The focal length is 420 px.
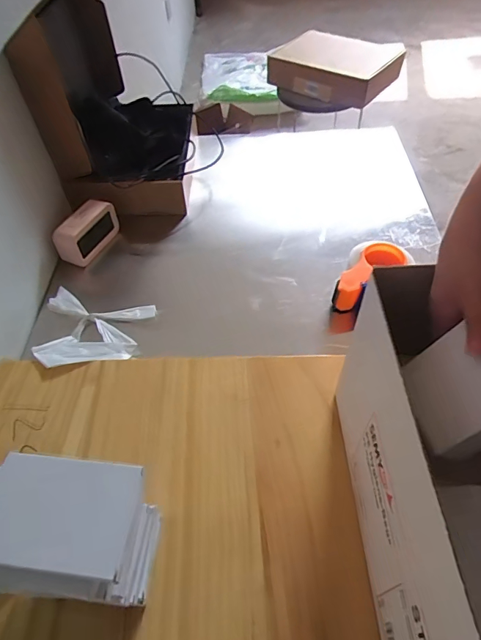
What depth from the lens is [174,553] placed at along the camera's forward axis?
0.487 m

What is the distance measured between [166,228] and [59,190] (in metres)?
0.243

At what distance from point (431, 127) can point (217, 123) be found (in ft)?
3.863

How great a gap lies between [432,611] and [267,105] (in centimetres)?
243.9

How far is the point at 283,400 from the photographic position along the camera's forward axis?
0.587 meters

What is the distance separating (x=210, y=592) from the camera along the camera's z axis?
0.463 metres

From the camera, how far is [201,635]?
1.429ft

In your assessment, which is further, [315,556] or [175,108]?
[175,108]

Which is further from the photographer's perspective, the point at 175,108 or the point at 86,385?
the point at 175,108

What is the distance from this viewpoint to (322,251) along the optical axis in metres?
0.885

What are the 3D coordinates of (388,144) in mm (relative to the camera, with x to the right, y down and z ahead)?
(430, -511, 1221)

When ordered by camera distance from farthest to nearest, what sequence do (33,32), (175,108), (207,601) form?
(175,108) > (33,32) > (207,601)

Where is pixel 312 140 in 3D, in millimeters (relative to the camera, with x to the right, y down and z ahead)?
(220, -547, 1278)

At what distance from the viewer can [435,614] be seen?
0.991 feet

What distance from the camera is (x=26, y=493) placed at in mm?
355

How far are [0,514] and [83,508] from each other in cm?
6.7

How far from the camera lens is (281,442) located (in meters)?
0.555

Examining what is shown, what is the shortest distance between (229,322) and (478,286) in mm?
472

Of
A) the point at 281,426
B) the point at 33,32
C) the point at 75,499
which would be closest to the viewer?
the point at 75,499

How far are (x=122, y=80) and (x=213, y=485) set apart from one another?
108.5 cm

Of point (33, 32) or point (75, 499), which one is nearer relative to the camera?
point (75, 499)

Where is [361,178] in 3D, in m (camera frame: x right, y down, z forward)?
(0.339, -0.399, 1.178)

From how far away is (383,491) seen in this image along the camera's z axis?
0.387 metres
